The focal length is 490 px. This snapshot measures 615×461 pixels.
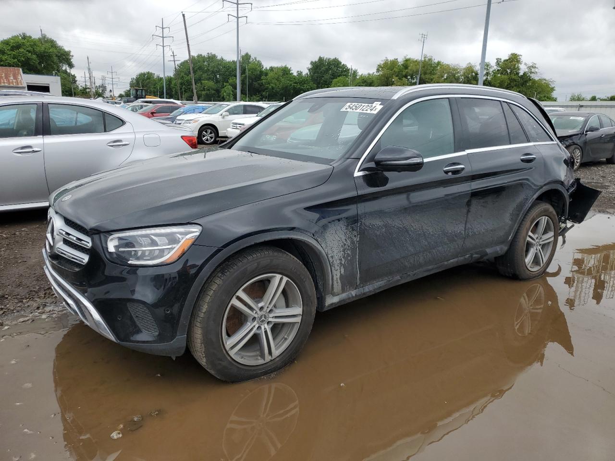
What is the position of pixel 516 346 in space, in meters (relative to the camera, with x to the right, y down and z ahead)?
(1.48, 0.82, 3.48)

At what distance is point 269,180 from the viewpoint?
2.96 meters

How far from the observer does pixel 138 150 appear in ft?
20.7

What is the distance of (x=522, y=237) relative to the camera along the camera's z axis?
14.5 feet

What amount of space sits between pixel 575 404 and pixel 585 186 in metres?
2.93

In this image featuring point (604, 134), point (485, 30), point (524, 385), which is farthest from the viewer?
point (485, 30)

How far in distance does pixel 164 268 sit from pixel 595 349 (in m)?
2.97

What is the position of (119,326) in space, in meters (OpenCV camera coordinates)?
(-0.98, 0.50, 2.57)

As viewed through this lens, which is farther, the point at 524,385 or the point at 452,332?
the point at 452,332

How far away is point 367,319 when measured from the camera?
384cm

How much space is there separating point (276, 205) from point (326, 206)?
14.3 inches

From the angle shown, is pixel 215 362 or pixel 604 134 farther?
pixel 604 134

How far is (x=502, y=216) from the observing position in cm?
420

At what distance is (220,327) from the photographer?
2674mm

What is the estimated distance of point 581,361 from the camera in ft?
10.8

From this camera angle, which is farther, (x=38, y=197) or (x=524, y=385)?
(x=38, y=197)

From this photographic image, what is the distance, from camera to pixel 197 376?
118 inches

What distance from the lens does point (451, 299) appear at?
4273 mm

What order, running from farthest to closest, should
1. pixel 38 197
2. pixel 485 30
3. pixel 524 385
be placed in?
pixel 485 30
pixel 38 197
pixel 524 385

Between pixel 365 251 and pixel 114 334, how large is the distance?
5.28ft

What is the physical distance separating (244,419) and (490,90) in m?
3.42

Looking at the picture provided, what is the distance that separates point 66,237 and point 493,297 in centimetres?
340

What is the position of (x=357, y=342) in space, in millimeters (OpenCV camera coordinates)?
(353, 789, 3467)
